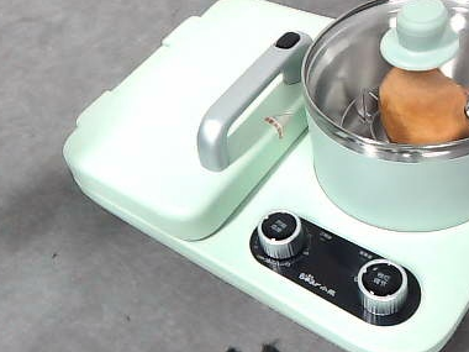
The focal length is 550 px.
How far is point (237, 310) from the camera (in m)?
0.462
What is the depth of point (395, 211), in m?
0.394
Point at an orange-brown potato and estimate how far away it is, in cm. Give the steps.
Position in the image: (421, 104)
Opposite edges: (380, 106), (464, 106)
Size in pixels = 464 - 380 = 84 px
Real size ≈ 5.7 cm
Depth = focal length * real size / size in pixels = 550 * 5.7 / 84 = 37.3 cm
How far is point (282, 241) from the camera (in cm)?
40.3
